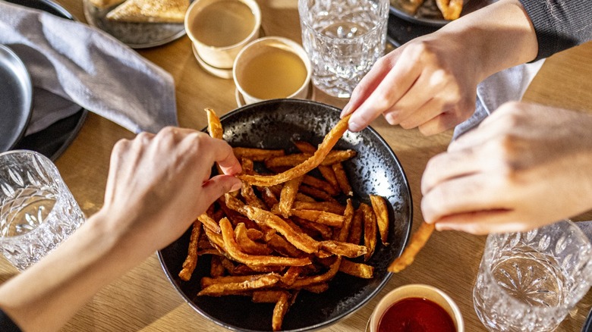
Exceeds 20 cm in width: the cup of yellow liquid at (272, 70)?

no

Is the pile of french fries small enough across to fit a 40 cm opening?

yes

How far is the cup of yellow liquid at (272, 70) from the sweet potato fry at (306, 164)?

roughly 14.2 cm

